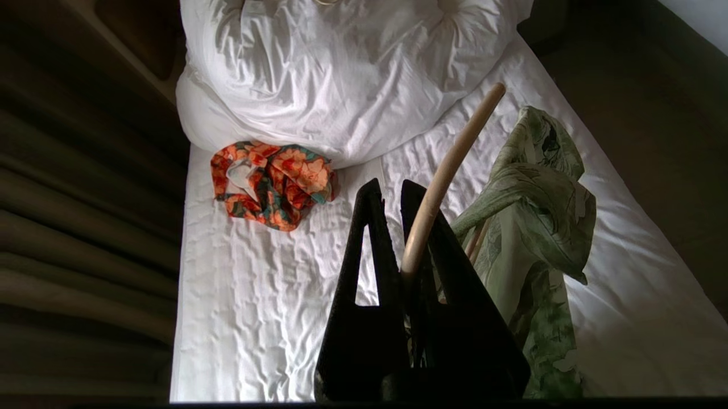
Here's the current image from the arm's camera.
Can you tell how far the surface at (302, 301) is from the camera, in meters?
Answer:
Around 0.904 meters.
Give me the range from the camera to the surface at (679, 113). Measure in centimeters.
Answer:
Around 134.9 centimeters.
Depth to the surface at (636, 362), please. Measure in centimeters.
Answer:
Around 60.5 centimeters.
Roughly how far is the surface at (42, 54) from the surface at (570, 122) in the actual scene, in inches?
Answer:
Around 81.1 inches.
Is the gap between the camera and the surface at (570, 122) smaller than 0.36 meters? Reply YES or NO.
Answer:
NO.
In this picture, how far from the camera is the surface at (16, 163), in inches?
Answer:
Around 53.2 inches.
